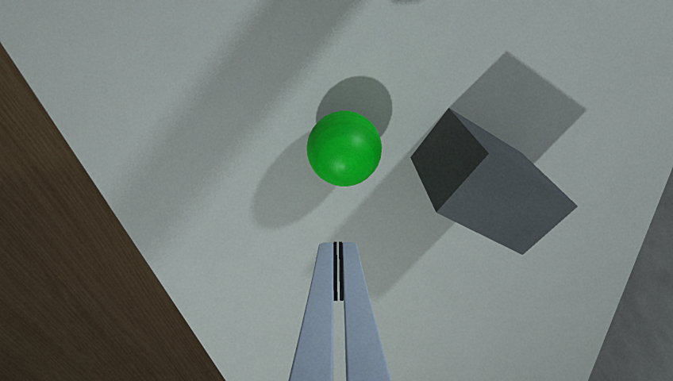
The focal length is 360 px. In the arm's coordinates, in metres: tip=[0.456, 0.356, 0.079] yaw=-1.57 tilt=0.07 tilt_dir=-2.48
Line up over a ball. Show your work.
Ball: pixel (344, 148)
Going straight down, the gripper lands at: (330, 149)
Offset right in the picture ≈ 0.009 m
Offset up in the picture ≈ 0.001 m
Picture right, in the arm's axes = (cos(yaw), sin(yaw)) = (cos(-1.57), sin(-1.57)) = (0.001, -1.000)
Picture up, in the arm's axes = (-sin(yaw), cos(yaw)) = (1.000, 0.001)
Move = offset right × picture right + offset up × picture up = 0.009 × (0.001, -1.000) + 0.001 × (1.000, 0.001) = (0.001, -0.009) m
Target = tip + move = (0.456, 0.356) + (0.001, -0.009) = (0.457, 0.347) m
Distance to move = √(0.001² + (-0.009)²) = 0.009 m
Lined up to begin with (within 0.02 m)? 0.009 < 0.02, so yes
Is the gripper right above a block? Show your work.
Block: pixel (487, 184)
Going straight down, the gripper lands at: (330, 149)
Offset right in the picture ≈ 0.101 m
Offset up in the picture ≈ -0.015 m
Picture right, in the arm's axes = (cos(yaw), sin(yaw)) = (cos(-1.57), sin(-1.57)) = (0.001, -1.000)
Picture up, in the arm's axes = (-sin(yaw), cos(yaw)) = (1.000, 0.001)
Move = offset right × picture right + offset up × picture up = 0.101 × (0.001, -1.000) + (-0.015) × (1.000, 0.001) = (-0.015, -0.101) m
Target = tip + move = (0.456, 0.356) + (-0.015, -0.101) = (0.441, 0.255) m
Distance to move = √((-0.015)² + (-0.101)²) = 0.102 m
Lined up (within 0.02 m)? 0.102 ≥ 0.02, so no
